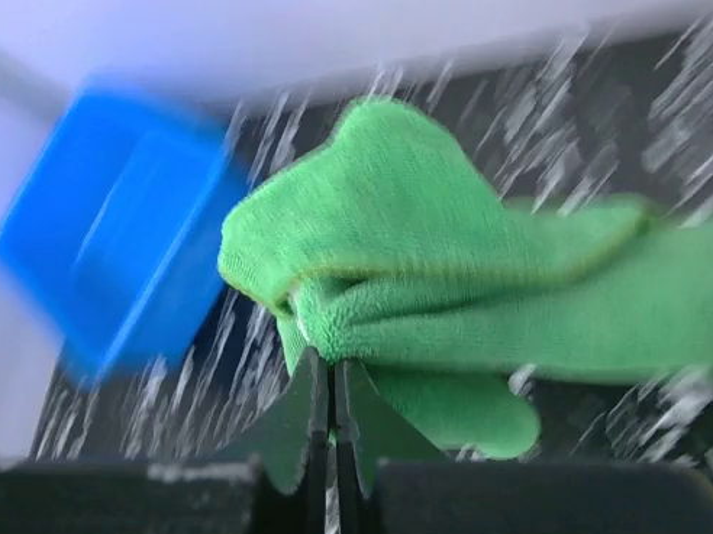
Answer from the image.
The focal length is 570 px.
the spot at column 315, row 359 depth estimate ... 130 mm
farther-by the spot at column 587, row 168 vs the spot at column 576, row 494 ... 492 mm
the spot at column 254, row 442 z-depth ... 84 mm
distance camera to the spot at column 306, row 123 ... 730 mm
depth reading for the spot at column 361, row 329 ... 132 mm
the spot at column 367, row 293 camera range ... 136 mm
